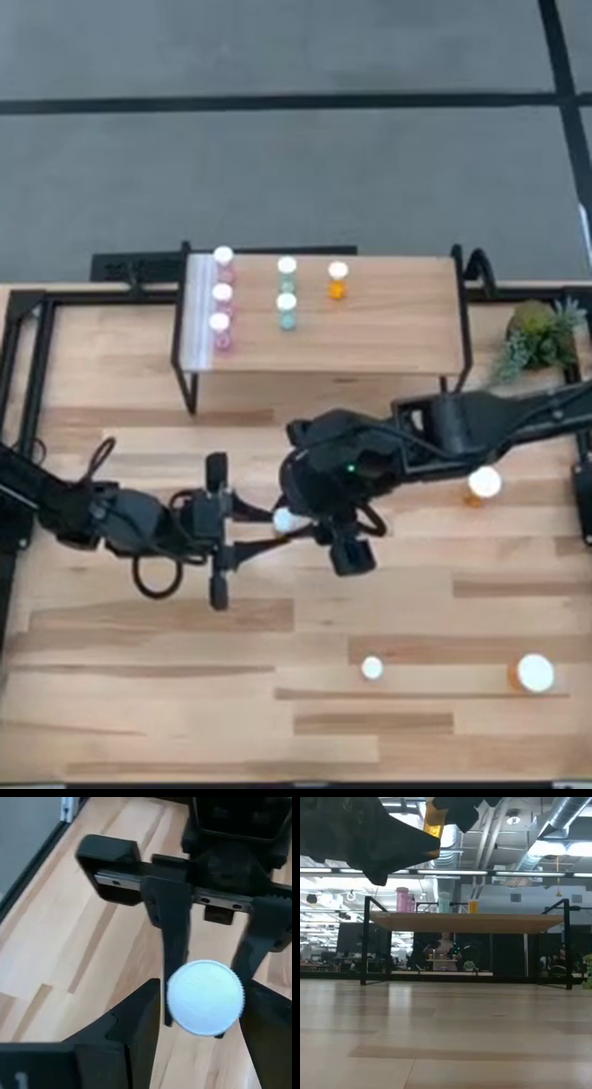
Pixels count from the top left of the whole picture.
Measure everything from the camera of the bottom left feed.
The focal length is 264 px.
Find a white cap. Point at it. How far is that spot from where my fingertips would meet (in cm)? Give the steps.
Where the fingertips would meet: at (200, 989), depth ≈ 10.9 cm
White cap: at (204, 998), depth ≈ 9.2 cm
Forward = object depth - fingertip depth = 9.2 - 10.9 = -1.7 cm
Right of the fingertips ≈ 0.0 cm
Down from the fingertips ≈ 0.1 cm
Straight-line distance = sqrt(forward^2 + right^2 + down^2) = sqrt((-1.7)^2 + 0.0^2 + 0.1^2) = 1.7 cm
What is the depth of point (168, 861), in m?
0.152
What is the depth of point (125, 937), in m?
0.355
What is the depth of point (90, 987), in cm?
32.4
